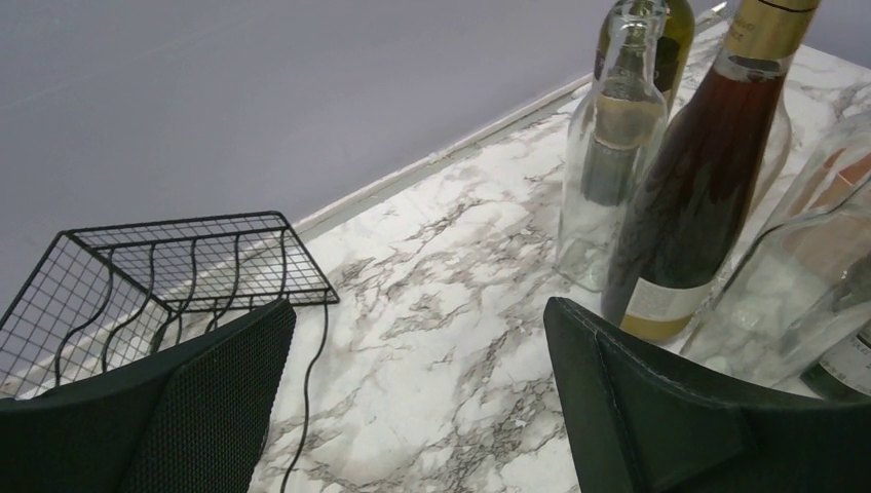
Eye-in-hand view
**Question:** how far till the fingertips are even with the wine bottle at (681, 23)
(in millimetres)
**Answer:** Approx. 277 millimeters.

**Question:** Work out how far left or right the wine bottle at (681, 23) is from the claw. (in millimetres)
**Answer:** Maybe 200 millimeters to the right.

